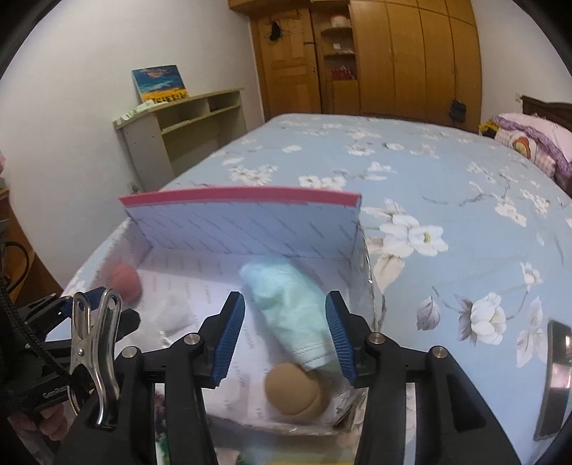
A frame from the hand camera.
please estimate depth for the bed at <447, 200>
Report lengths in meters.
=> approximately 0.313 meters
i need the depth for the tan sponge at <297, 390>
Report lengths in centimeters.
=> approximately 10.9 centimeters
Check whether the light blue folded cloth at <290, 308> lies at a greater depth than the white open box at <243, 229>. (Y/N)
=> N
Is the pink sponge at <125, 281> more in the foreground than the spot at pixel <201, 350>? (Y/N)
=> N
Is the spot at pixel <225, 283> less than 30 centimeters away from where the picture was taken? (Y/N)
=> Y
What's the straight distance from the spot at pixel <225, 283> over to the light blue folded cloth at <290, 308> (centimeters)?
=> approximately 10.2 centimeters
